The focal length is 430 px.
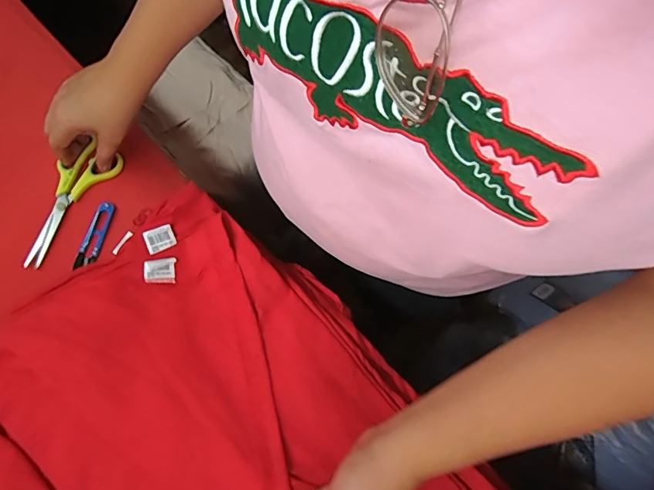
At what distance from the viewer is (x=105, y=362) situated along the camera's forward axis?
1.319 feet

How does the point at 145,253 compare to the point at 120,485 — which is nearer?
the point at 120,485

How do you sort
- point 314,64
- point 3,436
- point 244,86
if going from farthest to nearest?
1. point 244,86
2. point 3,436
3. point 314,64

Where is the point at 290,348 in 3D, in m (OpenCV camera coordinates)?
(-0.040, 0.111, 0.461)

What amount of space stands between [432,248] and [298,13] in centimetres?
15.7

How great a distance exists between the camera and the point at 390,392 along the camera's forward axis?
48.4 cm

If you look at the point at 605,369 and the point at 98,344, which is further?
the point at 98,344

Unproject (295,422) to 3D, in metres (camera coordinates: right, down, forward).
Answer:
(-0.033, 0.180, 0.438)

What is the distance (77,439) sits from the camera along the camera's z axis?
0.40 m

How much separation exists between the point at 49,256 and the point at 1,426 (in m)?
0.20

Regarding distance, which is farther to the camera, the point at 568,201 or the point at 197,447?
the point at 197,447

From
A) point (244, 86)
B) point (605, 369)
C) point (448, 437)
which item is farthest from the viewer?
point (244, 86)

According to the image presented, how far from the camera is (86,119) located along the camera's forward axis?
465 mm

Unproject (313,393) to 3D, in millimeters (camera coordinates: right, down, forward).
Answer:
(-15, 155, 451)

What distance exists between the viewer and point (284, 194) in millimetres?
385

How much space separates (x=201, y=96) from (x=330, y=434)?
0.65m

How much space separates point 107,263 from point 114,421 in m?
0.18

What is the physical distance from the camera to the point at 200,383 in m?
0.42

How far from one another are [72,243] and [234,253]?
0.725 feet

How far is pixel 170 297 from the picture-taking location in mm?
456

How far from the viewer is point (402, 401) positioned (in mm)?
485

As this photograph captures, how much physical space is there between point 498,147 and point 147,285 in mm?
381

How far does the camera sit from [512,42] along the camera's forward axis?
175mm
